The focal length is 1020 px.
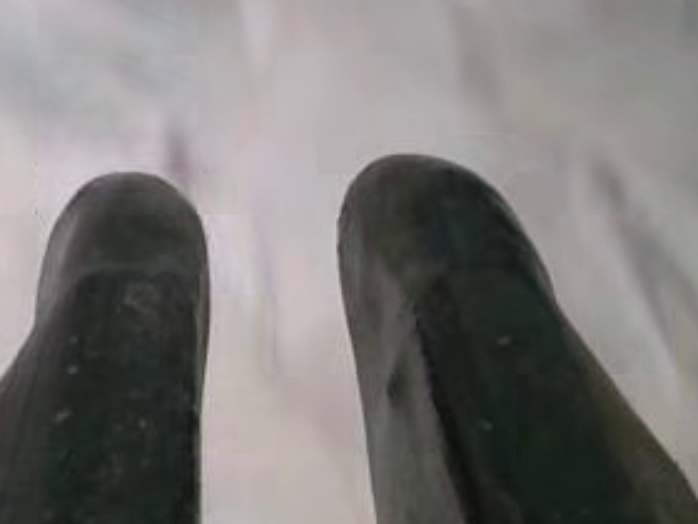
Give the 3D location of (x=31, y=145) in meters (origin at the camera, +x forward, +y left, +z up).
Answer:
(1.010, 0.325, 0.118)

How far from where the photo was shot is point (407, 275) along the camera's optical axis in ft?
0.270

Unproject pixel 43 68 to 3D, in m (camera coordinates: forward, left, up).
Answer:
(1.077, 0.334, 0.212)

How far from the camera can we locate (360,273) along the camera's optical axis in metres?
0.096

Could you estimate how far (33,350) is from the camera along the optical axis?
0.229 ft

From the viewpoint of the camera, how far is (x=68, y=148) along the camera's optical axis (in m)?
1.027

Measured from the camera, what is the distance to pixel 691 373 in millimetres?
1175

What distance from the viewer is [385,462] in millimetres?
85

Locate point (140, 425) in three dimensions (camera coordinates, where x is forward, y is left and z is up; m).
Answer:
(0.062, 0.013, -0.010)

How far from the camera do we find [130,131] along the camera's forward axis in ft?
3.519

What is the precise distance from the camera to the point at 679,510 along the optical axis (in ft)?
0.214

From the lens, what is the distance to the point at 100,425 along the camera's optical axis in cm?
6.1
